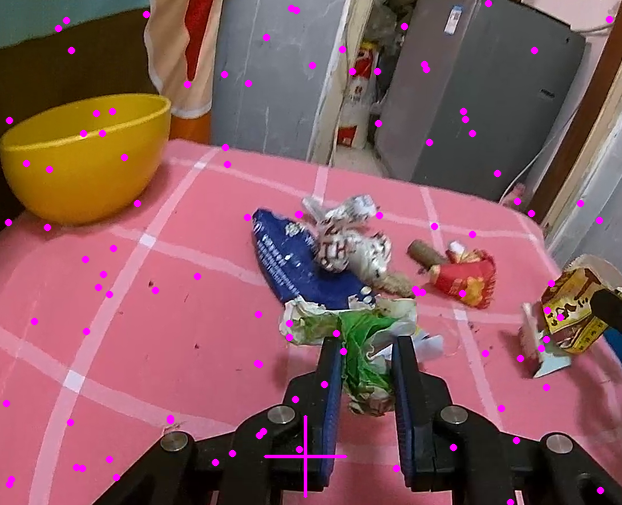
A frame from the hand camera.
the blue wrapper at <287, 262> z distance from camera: 0.209 m
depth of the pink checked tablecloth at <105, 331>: 0.155 m
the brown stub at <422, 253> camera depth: 0.252 m
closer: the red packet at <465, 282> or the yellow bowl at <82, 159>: the yellow bowl
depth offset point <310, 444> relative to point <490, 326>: -0.142 m
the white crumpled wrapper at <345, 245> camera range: 0.201 m
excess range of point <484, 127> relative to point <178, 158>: 0.736 m
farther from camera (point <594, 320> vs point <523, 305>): point <523, 305>
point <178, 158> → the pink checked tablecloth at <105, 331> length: 0.183 m
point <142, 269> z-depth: 0.191 m
